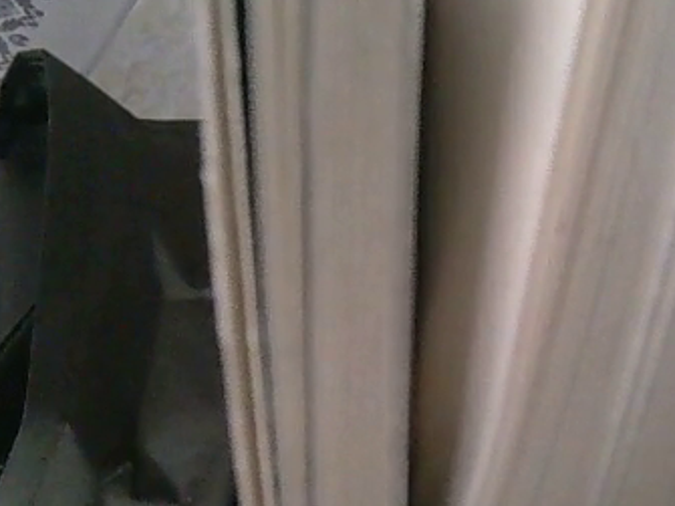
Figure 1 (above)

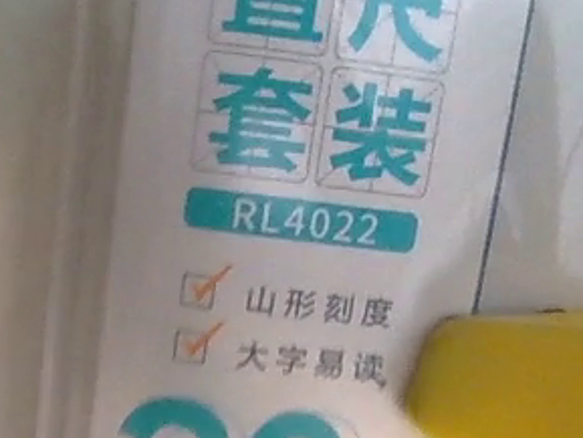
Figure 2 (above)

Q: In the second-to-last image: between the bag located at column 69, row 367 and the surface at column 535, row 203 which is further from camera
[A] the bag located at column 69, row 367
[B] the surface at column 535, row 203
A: A
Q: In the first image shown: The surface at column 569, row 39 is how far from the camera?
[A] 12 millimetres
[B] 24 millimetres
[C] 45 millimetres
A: C
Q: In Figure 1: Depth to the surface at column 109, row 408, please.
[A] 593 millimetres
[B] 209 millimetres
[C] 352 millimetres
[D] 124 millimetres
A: C
